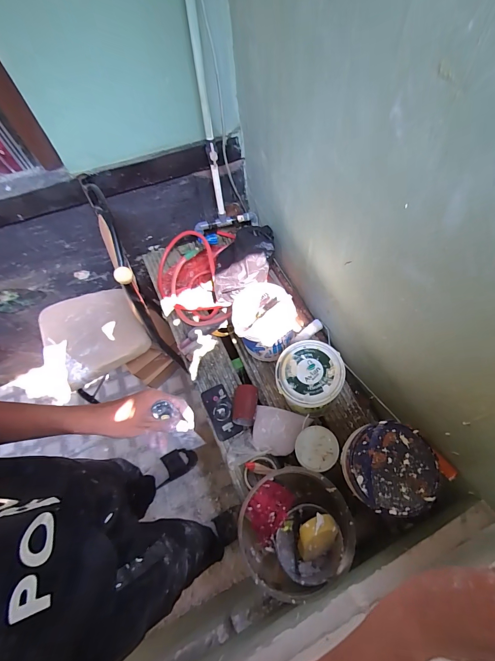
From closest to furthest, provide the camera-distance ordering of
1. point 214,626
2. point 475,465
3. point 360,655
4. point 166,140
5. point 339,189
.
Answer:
1. point 360,655
2. point 475,465
3. point 339,189
4. point 214,626
5. point 166,140

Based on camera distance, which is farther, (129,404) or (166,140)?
(166,140)

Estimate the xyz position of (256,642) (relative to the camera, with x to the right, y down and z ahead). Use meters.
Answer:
(0.022, 0.570, 0.561)

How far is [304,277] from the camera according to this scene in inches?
40.92

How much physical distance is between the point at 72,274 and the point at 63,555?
1136mm

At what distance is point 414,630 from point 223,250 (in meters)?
1.14

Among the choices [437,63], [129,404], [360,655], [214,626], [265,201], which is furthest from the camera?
[265,201]

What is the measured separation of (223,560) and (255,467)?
0.71 m

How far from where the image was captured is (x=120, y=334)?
1201mm

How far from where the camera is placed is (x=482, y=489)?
0.57 metres

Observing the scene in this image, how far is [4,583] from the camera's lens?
258 millimetres

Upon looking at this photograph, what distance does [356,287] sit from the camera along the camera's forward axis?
28.65 inches

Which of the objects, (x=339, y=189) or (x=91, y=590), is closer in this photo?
(x=91, y=590)

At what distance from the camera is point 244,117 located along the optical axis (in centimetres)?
100.6

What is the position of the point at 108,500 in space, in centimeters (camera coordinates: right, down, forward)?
(-22.7, 28.4, 53.9)

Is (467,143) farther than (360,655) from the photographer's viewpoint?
Yes

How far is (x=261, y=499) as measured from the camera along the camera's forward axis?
28.92 inches

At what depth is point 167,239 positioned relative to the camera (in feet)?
4.28

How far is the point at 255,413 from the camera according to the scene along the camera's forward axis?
0.94m

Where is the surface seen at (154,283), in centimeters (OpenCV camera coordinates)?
(-34.6, -18.2, 123.9)

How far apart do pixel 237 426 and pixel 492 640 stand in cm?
74.1

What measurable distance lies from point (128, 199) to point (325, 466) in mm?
1029

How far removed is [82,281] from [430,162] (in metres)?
1.27
